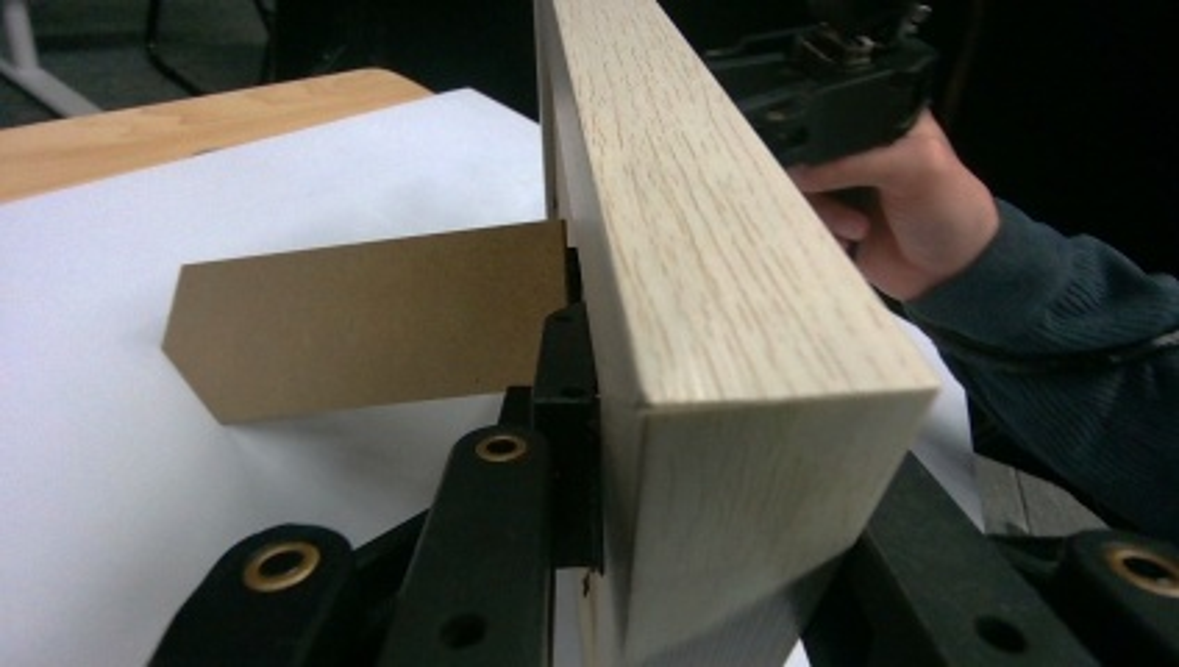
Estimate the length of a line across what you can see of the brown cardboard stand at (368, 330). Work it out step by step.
Real span ≈ 5.6 cm
Endpoints: (359, 246), (377, 403)
Span in the image = √((377 - 359)² + (403 - 246)²) = 158 px
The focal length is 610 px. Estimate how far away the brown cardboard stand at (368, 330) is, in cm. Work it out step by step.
Depth = focal length · real span / span in the image = 610 · 5.6 / 158 = 21.6 cm
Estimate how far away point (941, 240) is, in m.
0.267
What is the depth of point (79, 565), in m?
0.182
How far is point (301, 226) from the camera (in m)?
0.338
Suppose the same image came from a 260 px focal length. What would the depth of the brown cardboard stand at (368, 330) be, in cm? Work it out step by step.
Depth = focal length · real span / span in the image = 260 · 5.6 / 158 = 9.2 cm
